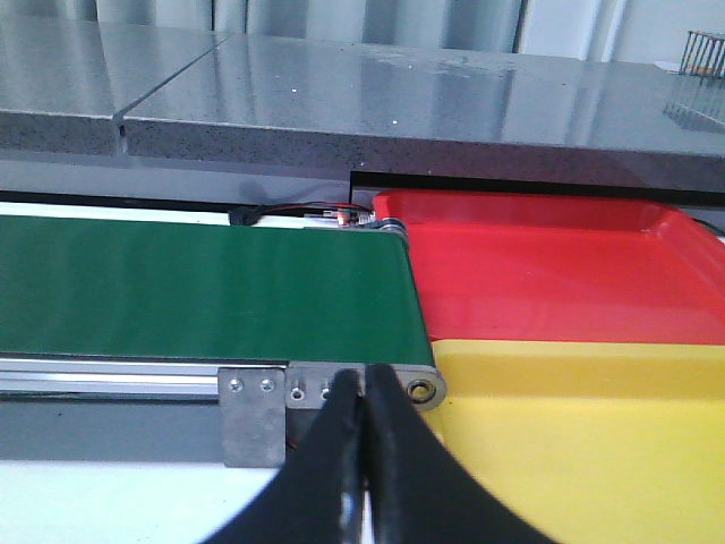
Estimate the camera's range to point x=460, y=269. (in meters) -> 0.520 meters
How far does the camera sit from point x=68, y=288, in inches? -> 12.9 inches
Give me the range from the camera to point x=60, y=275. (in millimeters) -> 337 millimeters
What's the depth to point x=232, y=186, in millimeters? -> 589 millimeters
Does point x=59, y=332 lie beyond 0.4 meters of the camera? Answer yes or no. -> No
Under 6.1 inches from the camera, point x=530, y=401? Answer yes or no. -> No
